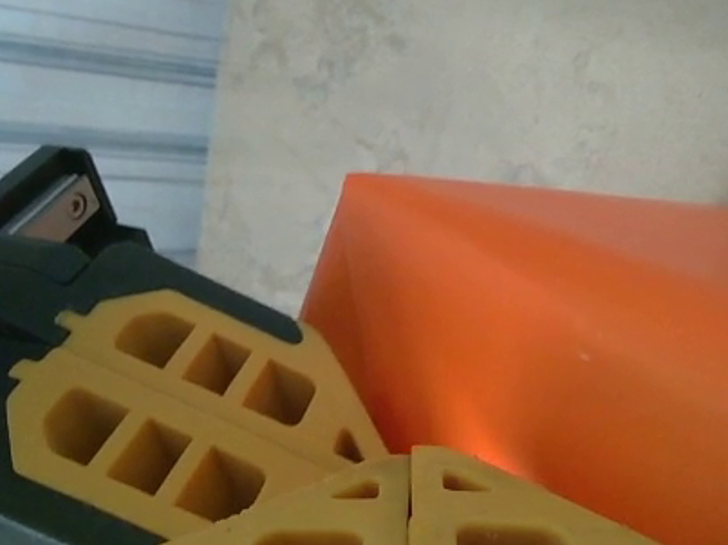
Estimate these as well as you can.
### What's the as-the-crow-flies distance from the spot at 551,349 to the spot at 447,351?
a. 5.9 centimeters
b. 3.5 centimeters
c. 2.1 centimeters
c

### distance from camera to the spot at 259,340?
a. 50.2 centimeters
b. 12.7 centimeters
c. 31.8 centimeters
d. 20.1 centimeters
b

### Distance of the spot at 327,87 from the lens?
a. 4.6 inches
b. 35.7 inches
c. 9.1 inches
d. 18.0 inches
d

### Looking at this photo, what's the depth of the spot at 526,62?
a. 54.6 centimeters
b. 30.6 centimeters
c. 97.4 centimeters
b

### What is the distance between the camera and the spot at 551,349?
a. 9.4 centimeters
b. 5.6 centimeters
a

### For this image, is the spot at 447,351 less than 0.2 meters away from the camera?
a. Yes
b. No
a

